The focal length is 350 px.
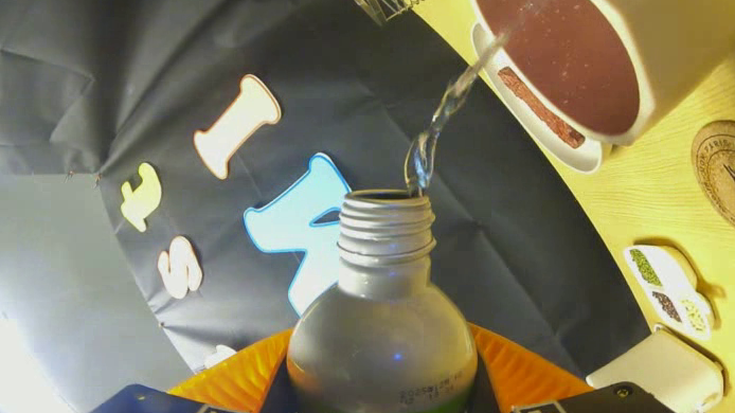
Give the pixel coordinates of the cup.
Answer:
(627, 5)

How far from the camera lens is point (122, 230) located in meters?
1.07

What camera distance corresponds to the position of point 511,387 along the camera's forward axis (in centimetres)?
8.7

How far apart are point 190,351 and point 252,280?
48.5 cm

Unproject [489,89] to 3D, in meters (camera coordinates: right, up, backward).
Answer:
(0.231, 0.252, -0.593)

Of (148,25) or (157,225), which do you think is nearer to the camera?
(148,25)

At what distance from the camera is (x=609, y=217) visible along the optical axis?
35.0cm

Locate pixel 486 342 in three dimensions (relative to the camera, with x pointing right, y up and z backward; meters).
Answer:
(0.044, -0.060, -0.117)

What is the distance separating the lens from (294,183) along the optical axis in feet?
2.47

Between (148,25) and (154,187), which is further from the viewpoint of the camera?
(154,187)

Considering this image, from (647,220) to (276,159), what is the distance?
717 mm

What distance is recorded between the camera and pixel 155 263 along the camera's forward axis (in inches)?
38.90

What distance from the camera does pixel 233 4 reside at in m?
0.75

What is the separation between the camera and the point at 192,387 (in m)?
0.09

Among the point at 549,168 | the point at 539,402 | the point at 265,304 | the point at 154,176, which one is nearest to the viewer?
the point at 539,402

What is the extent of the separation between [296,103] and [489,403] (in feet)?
2.53

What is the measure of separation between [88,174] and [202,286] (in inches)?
32.54

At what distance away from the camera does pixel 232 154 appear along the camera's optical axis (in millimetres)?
825
